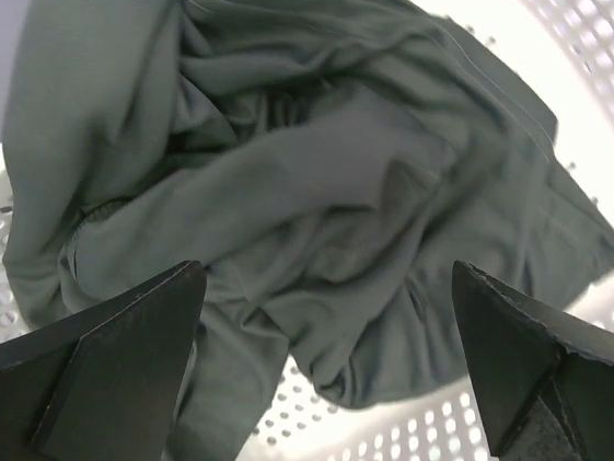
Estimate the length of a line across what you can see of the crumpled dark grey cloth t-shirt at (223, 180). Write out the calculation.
True span ≈ 27.2 cm
Endpoints: (14, 295), (477, 42)
Apparent span = √((477 - 14)² + (295 - 42)²) = 528 px
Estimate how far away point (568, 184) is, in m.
0.208
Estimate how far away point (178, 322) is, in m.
0.126
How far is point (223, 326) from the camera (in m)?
0.236
